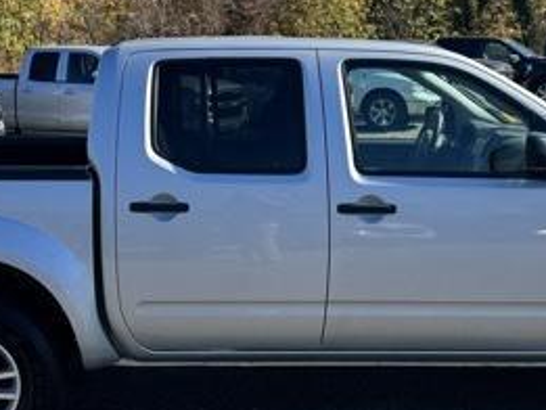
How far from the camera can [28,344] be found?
14.3ft

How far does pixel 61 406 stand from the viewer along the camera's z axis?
176 inches

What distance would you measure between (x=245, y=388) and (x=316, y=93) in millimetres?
1861

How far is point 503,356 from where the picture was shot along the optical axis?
4511 mm

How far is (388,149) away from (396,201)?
282 mm

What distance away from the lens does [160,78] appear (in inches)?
174

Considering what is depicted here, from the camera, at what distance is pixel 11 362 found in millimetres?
4399

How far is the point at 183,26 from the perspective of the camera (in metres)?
35.5

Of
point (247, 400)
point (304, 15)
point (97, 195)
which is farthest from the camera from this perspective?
point (304, 15)

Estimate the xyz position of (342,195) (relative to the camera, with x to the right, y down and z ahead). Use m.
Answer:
(0.29, -0.04, 4.29)

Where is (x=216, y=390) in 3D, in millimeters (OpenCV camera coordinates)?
(-302, 978, 5475)

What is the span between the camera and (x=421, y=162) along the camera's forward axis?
14.7ft

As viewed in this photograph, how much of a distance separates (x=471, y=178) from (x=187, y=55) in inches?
53.5

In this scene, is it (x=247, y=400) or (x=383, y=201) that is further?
(x=247, y=400)

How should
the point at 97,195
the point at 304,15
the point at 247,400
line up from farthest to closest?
the point at 304,15 > the point at 247,400 > the point at 97,195

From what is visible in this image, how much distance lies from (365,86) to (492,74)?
592 millimetres

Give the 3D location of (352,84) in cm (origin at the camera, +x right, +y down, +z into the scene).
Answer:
(35, -54, 447)

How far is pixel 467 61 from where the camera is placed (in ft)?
14.9

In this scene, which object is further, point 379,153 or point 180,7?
point 180,7

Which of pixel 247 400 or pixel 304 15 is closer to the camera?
pixel 247 400

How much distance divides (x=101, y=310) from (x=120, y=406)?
1053 millimetres

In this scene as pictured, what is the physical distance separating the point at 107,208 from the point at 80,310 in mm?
451

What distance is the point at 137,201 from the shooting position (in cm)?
426
